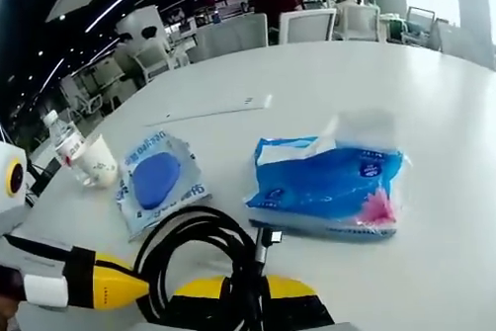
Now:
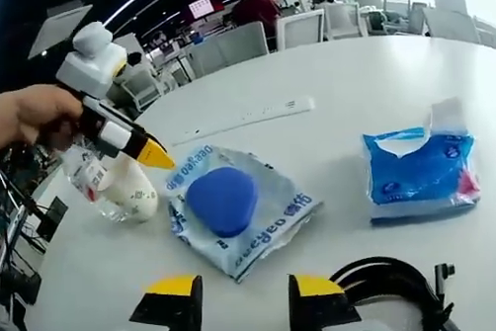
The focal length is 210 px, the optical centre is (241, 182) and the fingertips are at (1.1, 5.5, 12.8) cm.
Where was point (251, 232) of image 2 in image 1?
[158, 209]
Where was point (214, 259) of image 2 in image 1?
[130, 224]
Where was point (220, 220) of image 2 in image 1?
[144, 196]
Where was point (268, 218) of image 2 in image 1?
[172, 200]
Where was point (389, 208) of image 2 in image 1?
[261, 213]
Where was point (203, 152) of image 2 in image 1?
[157, 136]
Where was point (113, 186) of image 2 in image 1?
[81, 157]
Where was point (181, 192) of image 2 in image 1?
[132, 168]
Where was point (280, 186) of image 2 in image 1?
[191, 175]
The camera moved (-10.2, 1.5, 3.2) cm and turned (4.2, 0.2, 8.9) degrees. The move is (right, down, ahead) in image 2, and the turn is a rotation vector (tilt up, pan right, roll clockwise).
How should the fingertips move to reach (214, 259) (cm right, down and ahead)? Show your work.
Match in image 1: (130, 224)
Lens distortion: too large to triangulate
Estimated depth ≈ 19.1 cm
Right of the camera ≈ -2.6 cm
Down from the camera ≈ 7.4 cm
Offset = (right, down, depth) − fingertips = (-2.6, 7.4, 19.1) − (1.1, 5.5, 12.8) = (-3.7, 1.9, 6.3) cm
Between the fingers? no
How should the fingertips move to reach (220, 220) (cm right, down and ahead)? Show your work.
Match in image 1: (144, 196)
Lens distortion: too large to triangulate
Estimated depth ≈ 22.0 cm
Right of the camera = (x − centre x) × depth / focal length = (220 − 241) × 22.0 / 210 = -2.2 cm
Down from the camera = (y − centre y) × depth / focal length = (220 − 182) × 22.0 / 210 = 4.0 cm
Offset = (right, down, depth) − fingertips = (-2.2, 4.0, 22.0) − (1.1, 5.5, 12.8) = (-3.3, -1.5, 9.2) cm
Between the fingers? no
